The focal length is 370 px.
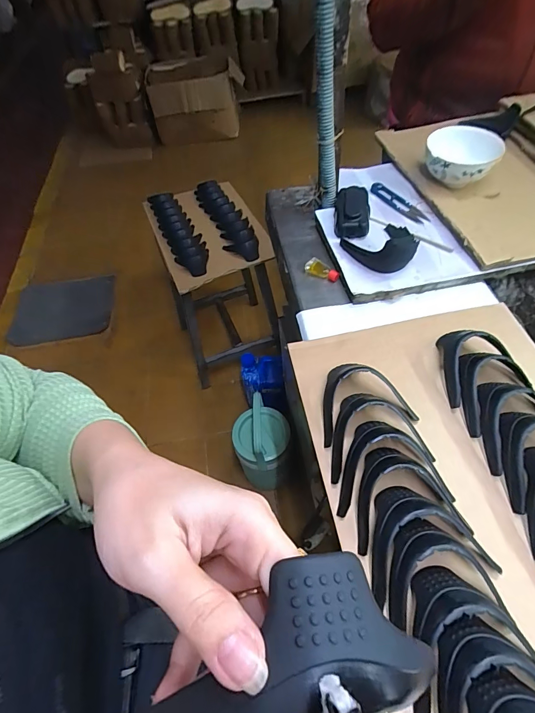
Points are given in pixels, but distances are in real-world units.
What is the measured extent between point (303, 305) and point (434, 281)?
18.4cm

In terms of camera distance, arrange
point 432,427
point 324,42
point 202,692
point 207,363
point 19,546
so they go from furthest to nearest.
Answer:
point 207,363 → point 324,42 → point 432,427 → point 19,546 → point 202,692

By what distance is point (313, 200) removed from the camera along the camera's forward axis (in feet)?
2.112

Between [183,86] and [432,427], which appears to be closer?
[432,427]

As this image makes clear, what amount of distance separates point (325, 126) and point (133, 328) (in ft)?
4.345

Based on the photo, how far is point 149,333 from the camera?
159.4cm

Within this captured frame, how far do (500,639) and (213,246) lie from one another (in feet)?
3.234

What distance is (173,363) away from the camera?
1.536 meters

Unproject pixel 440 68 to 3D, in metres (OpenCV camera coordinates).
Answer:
(0.347, -0.576, 0.734)

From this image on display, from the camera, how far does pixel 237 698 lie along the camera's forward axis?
0.131 m

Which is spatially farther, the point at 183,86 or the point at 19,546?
the point at 183,86

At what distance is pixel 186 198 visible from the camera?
3.844 ft

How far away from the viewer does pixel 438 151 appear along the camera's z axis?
57.9 cm

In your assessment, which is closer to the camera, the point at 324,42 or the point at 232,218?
the point at 324,42

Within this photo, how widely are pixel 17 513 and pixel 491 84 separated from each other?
99.5 cm

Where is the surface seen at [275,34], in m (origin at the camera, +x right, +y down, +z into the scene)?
(0.047, -1.942, 2.218)

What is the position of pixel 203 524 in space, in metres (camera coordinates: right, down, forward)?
(-0.027, 0.070, 0.153)

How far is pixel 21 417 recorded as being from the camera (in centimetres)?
26.5

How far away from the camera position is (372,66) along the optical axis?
223.2 centimetres

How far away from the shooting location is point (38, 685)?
0.559ft

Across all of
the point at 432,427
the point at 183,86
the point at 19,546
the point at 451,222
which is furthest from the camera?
the point at 183,86

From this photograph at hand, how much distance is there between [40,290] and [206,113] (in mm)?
1445

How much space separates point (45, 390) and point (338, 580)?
254 millimetres
